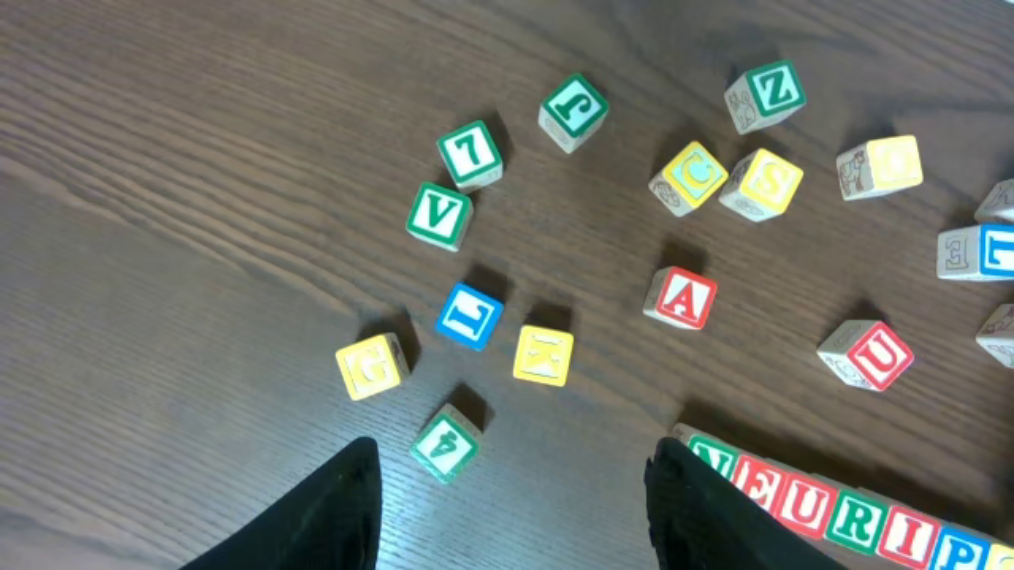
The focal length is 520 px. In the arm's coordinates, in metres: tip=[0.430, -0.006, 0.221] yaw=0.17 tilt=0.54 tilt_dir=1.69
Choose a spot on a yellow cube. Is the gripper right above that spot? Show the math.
Yellow cube: pixel (541, 358)
Going straight down, the gripper lands at: (497, 368)
Error right in the image ≈ 0.024 m
Error up in the image ≈ 0.008 m
Image right, in the arm's axes = (cos(yaw), sin(yaw)) = (cos(0.17), sin(0.17)) = (0.986, 0.169)
Image up, in the arm's axes = (-sin(yaw), cos(yaw)) = (-0.169, 0.986)
Move = error right × image right + error up × image up = 0.024 × (0.986, 0.169) + 0.008 × (-0.169, 0.986) = (0.022, 0.012) m
New position = tip + move = (0.430, -0.006) + (0.022, 0.012) = (0.452, 0.006) m
Distance to move = √(0.022² + 0.012²) = 0.025 m
Lined up (within 0.02 m)? 0.025 ≥ 0.02, so no
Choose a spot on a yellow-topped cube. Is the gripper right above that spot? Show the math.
Yellow-topped cube: pixel (691, 176)
Going straight down, the gripper lands at: (497, 368)
Error right in the image ≈ 0.111 m
Error up in the image ≈ 0.114 m
Image right, in the arm's axes = (cos(yaw), sin(yaw)) = (cos(0.17), sin(0.17)) = (0.986, 0.169)
Image up, in the arm's axes = (-sin(yaw), cos(yaw)) = (-0.169, 0.986)
Move = error right × image right + error up × image up = 0.111 × (0.986, 0.169) + 0.114 × (-0.169, 0.986) = (0.090, 0.131) m
New position = tip + move = (0.430, -0.006) + (0.090, 0.131) = (0.520, 0.125) m
Distance to move = √(0.090² + 0.131²) = 0.159 m
Lined up (within 0.02 m)? 0.159 ≥ 0.02, so no
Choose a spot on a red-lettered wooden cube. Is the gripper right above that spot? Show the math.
Red-lettered wooden cube: pixel (682, 293)
Going straight down, the gripper lands at: (497, 368)
Error right in the image ≈ 0.104 m
Error up in the image ≈ 0.046 m
Image right, in the arm's axes = (cos(yaw), sin(yaw)) = (cos(0.17), sin(0.17)) = (0.986, 0.169)
Image up, in the arm's axes = (-sin(yaw), cos(yaw)) = (-0.169, 0.986)
Move = error right × image right + error up × image up = 0.104 × (0.986, 0.169) + 0.046 × (-0.169, 0.986) = (0.095, 0.063) m
New position = tip + move = (0.430, -0.006) + (0.095, 0.063) = (0.525, 0.057) m
Distance to move = √(0.095² + 0.063²) = 0.114 m
Lined up (within 0.02 m)? 0.114 ≥ 0.02, so no
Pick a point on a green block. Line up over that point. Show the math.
Green block: pixel (861, 513)
Going straight down, the gripper lands at: (497, 368)
Error right in the image ≈ 0.206 m
Error up in the image ≈ -0.078 m
Image right, in the arm's axes = (cos(yaw), sin(yaw)) = (cos(0.17), sin(0.17)) = (0.986, 0.169)
Image up, in the arm's axes = (-sin(yaw), cos(yaw)) = (-0.169, 0.986)
Move = error right × image right + error up × image up = 0.206 × (0.986, 0.169) + (-0.078) × (-0.169, 0.986) = (0.216, -0.042) m
New position = tip + move = (0.430, -0.006) + (0.216, -0.042) = (0.646, -0.048) m
Distance to move = √(0.216² + (-0.042)²) = 0.220 m
Lined up before moving (within 0.02 m)? 0.220 ≥ 0.02, so no
